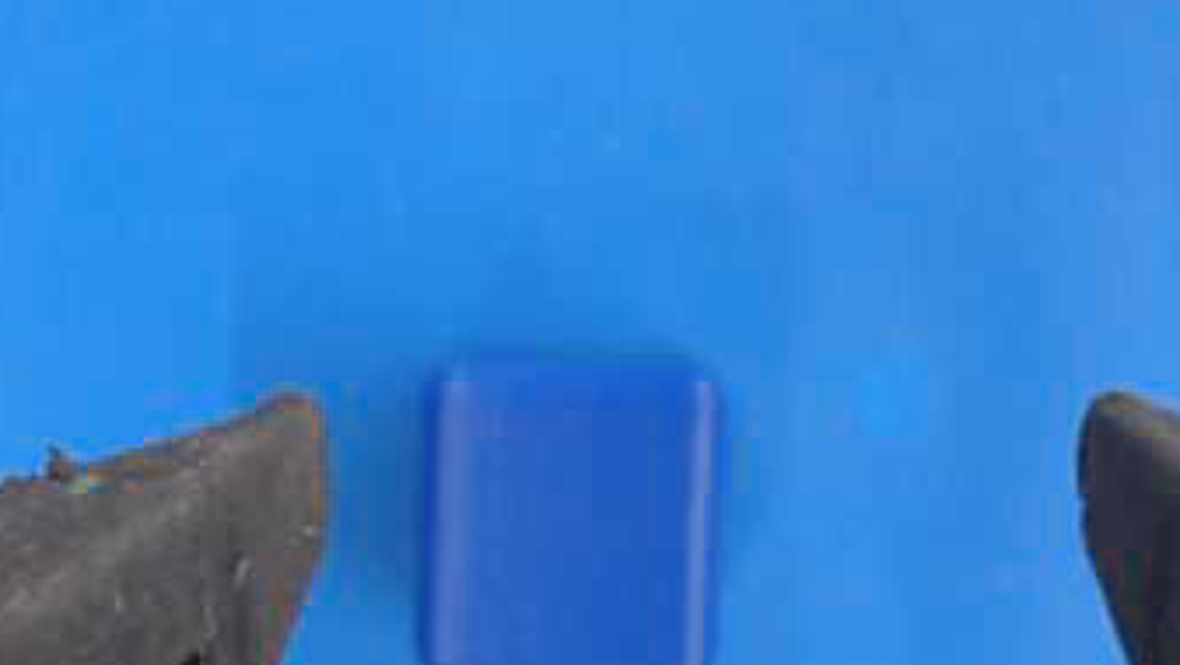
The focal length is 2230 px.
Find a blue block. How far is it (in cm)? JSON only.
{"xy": [568, 519], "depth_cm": 28.9}
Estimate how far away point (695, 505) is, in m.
0.291
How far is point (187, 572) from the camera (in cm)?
13.6
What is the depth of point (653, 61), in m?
0.320
